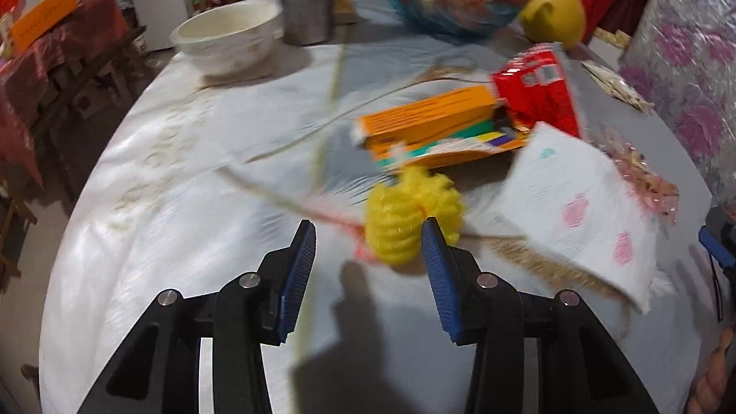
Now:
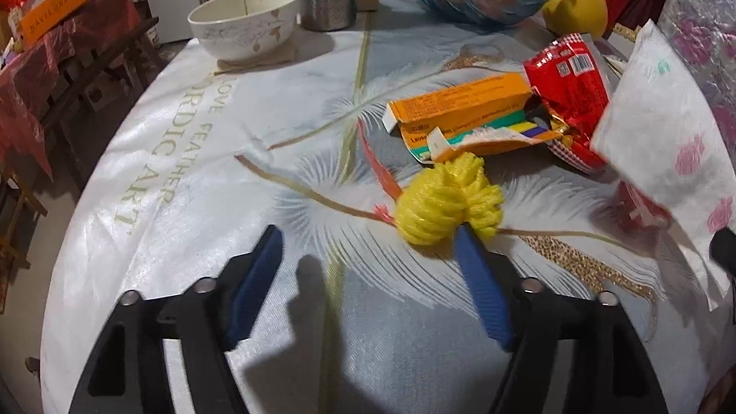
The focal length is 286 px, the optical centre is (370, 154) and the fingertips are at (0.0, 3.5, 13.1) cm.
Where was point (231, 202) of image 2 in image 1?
[213, 211]
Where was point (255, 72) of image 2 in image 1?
[237, 87]
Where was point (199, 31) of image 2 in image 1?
[184, 49]
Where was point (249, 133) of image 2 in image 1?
[230, 147]
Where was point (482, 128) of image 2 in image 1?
[448, 139]
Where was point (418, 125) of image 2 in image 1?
[386, 138]
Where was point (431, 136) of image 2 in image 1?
[397, 148]
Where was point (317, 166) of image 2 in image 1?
[291, 177]
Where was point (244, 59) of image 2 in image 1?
[226, 74]
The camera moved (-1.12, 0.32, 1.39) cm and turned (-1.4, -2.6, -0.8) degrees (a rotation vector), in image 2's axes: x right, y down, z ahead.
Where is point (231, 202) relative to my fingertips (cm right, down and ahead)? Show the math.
Match in image 1: (213, 211)
Lens distortion: too large to triangulate
Depth ≈ 14.8 cm
Right of the camera ≈ -7.9 cm
Down from the camera ≈ 2.7 cm
Offset = (right, down, depth) - fingertips = (-7.9, 2.7, 14.8) - (0.0, 3.5, 13.1) = (-7.9, -0.8, 1.7) cm
Between the fingers? no
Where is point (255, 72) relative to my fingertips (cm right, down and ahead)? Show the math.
Match in image 1: (237, 87)
Lens distortion: too large to triangulate
Depth ≈ 24.1 cm
Right of the camera ≈ -10.5 cm
Down from the camera ≈ -7.6 cm
Offset = (right, down, depth) - fingertips = (-10.5, -7.6, 24.1) - (0.0, 3.5, 13.1) = (-10.5, -11.1, 11.0) cm
Between the fingers? no
